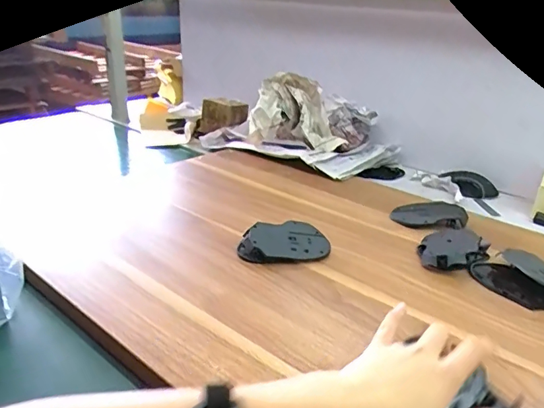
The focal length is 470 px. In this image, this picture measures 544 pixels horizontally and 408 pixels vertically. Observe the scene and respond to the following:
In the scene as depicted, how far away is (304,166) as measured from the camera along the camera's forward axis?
97.4 cm

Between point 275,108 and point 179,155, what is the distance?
0.299 m

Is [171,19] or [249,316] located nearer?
[249,316]

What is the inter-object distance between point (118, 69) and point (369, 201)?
0.997 metres

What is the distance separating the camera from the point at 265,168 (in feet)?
3.118

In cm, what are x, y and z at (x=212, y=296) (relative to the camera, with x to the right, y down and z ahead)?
(-7.2, 11.2, 56.5)

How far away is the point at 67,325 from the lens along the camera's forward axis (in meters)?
0.515

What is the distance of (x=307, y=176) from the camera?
93.0 cm

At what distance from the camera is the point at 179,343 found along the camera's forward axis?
46.5cm

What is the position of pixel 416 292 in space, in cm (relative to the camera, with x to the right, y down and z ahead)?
(17.1, 10.4, 55.3)

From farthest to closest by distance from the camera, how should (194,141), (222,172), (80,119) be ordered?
(80,119) > (194,141) > (222,172)

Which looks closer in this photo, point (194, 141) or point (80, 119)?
point (194, 141)

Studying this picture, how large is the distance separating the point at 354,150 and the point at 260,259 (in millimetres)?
536

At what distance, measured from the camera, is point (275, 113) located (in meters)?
1.049

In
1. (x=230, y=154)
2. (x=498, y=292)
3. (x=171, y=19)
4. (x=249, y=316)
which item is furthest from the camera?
(x=171, y=19)

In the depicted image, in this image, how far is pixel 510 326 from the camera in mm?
510

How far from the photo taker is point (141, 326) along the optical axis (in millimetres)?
484

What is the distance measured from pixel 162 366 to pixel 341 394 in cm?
18.9

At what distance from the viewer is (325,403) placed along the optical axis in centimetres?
32.6

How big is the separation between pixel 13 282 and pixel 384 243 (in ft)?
1.568

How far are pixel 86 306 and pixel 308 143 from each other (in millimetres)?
632

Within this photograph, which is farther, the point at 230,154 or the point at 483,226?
the point at 230,154

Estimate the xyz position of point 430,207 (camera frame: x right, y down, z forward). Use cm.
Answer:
(26.1, 0.6, 77.3)
